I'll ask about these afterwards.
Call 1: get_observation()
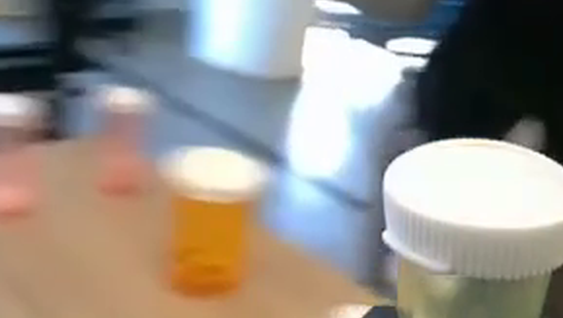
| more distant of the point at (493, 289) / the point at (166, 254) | point at (166, 254) |
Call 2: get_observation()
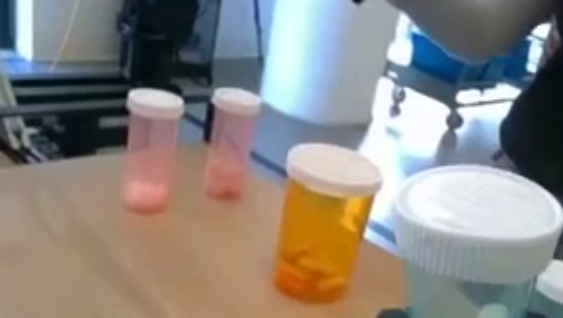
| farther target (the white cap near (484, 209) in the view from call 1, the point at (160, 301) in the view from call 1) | point at (160, 301) in the view from call 1 |
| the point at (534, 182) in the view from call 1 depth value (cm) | 8.2 |
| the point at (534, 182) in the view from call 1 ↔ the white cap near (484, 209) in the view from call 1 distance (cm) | 1.1 |
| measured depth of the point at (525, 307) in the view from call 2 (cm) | 9.3 |
